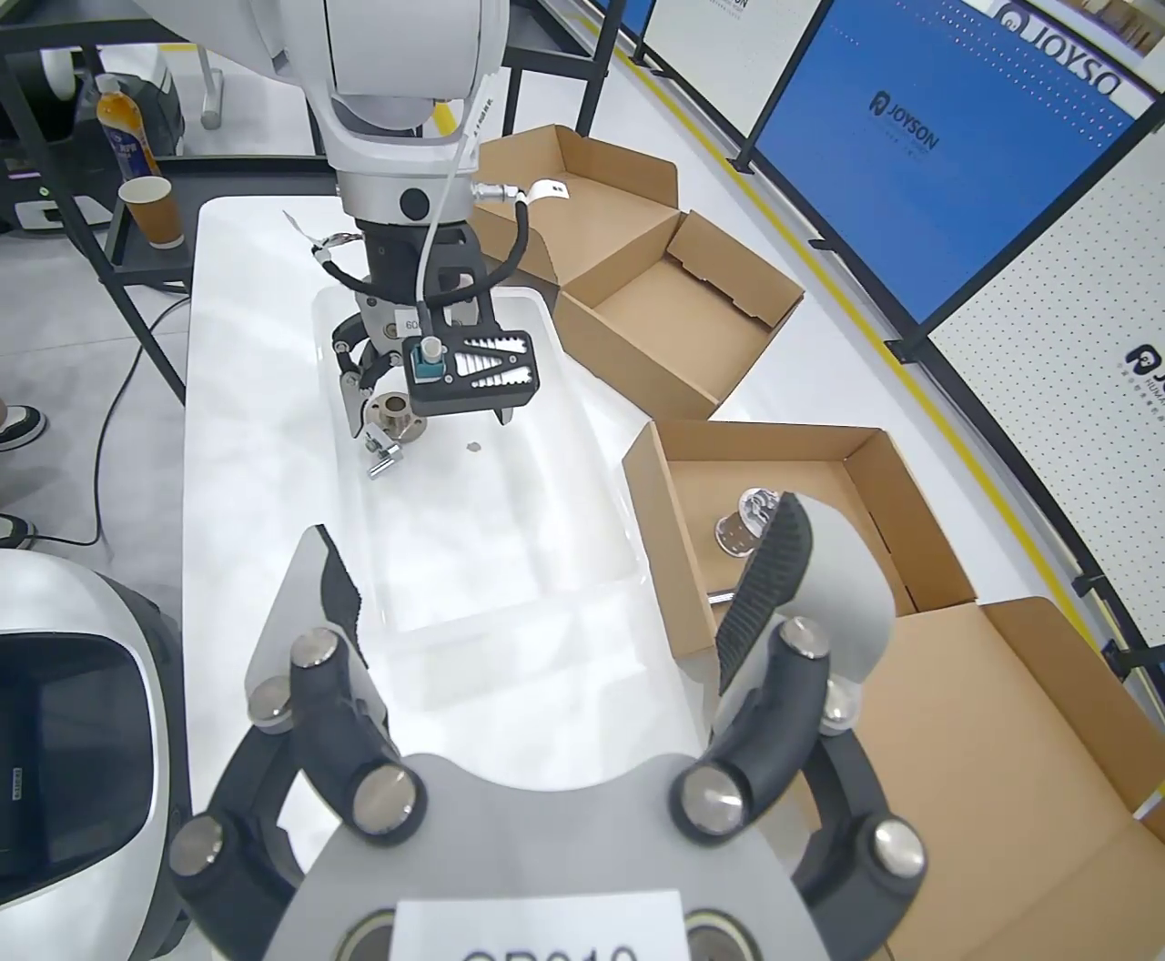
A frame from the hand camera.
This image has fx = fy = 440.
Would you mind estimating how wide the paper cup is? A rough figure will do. 73 mm.
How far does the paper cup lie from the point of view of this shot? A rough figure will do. 652 mm.
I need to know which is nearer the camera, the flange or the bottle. The flange.
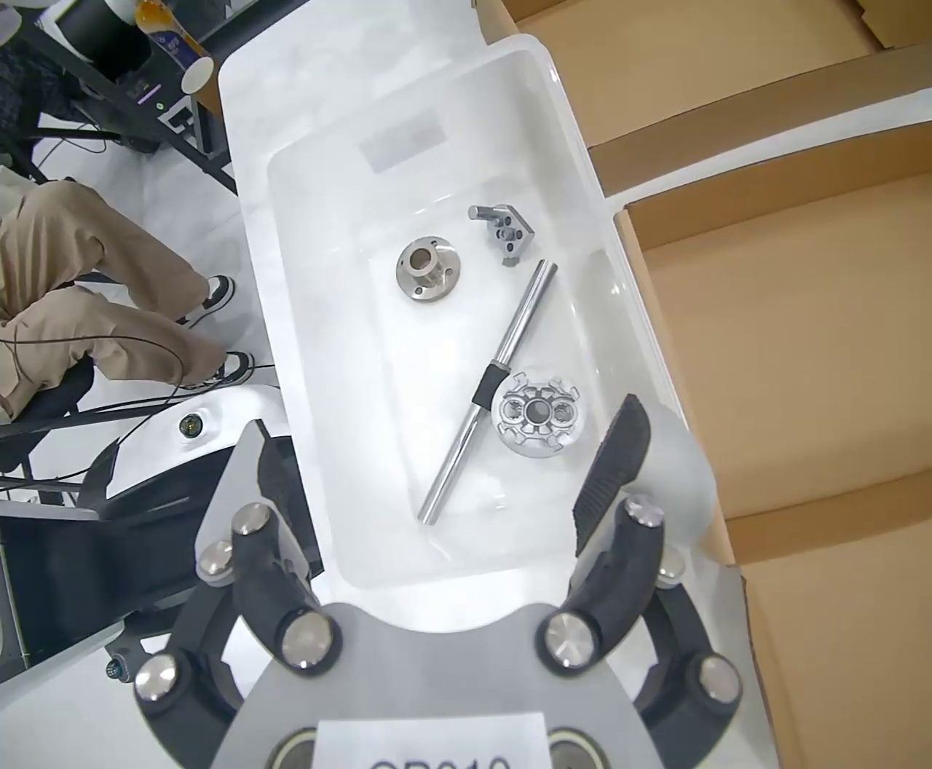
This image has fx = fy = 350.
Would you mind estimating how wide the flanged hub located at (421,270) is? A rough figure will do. 57 mm.
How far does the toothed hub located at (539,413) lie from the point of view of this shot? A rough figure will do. 225 mm.
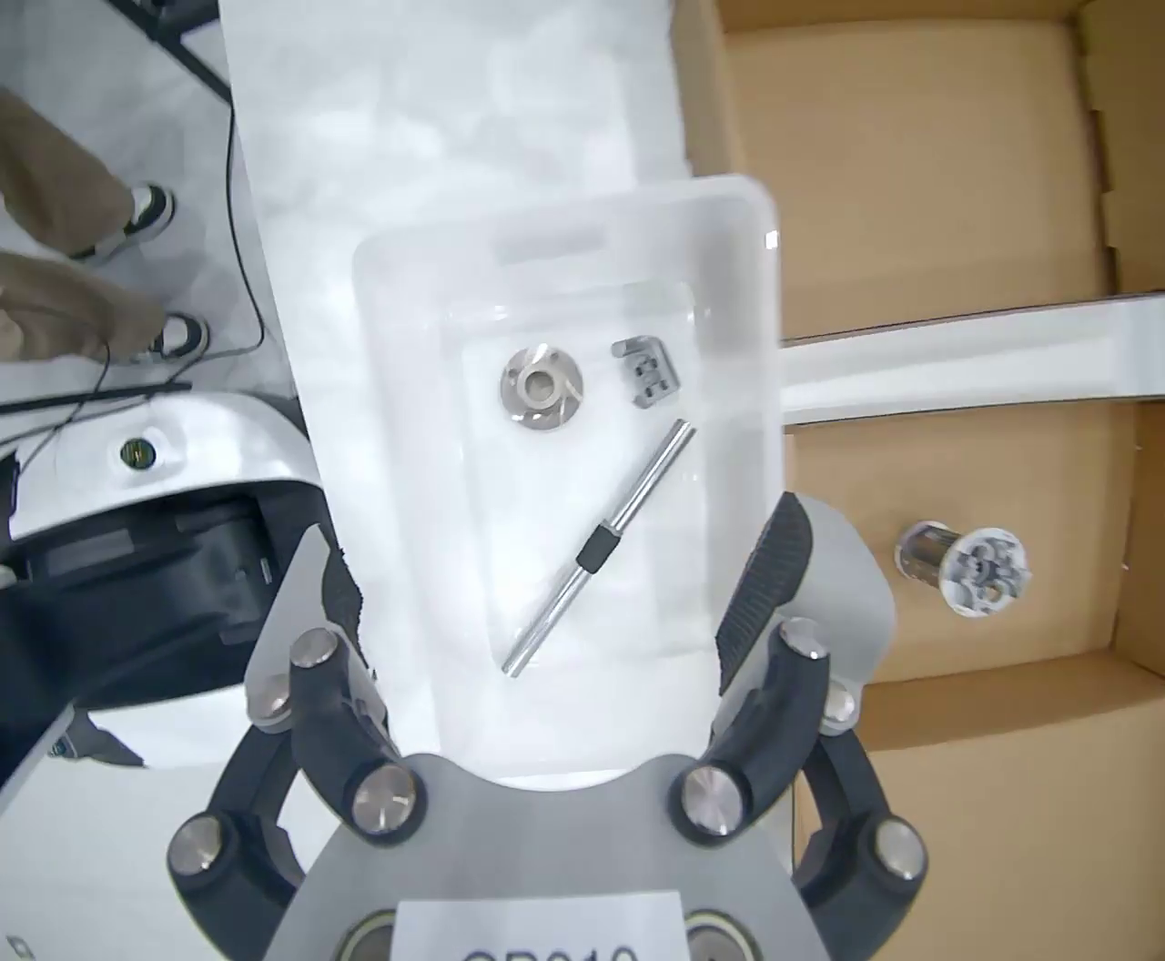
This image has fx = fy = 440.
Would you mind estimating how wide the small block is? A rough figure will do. 30 mm.
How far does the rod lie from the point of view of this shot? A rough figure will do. 314 mm.
